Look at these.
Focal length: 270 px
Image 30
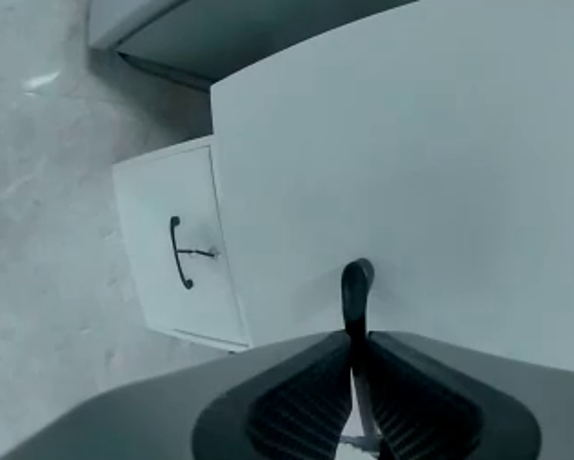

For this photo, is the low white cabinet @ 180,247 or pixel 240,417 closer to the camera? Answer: pixel 240,417
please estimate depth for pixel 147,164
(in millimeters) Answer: 478
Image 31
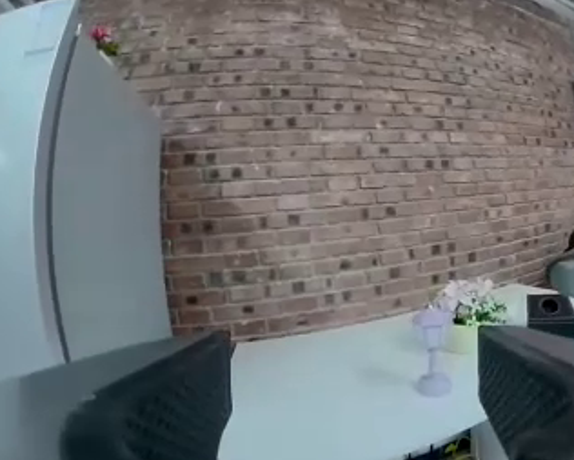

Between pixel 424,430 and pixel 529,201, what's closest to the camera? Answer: pixel 424,430
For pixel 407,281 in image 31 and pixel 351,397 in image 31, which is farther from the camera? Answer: pixel 407,281 in image 31
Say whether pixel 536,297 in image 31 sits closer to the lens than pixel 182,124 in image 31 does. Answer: yes
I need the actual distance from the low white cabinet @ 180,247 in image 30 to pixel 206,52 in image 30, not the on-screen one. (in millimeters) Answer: 414
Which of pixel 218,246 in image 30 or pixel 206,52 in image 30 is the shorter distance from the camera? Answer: pixel 218,246 in image 30
